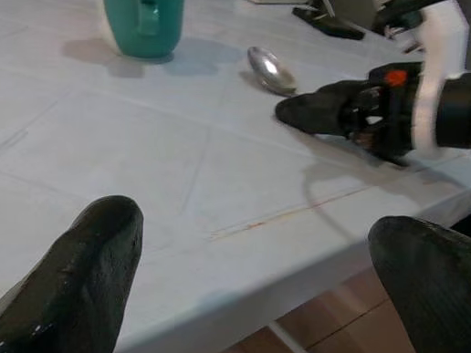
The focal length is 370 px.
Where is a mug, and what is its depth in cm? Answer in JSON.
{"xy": [142, 18], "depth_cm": 30.3}
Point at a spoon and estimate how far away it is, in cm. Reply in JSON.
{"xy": [272, 70], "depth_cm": 34.6}
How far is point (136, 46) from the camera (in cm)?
33.0
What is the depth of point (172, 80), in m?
0.323
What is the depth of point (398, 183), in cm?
24.9
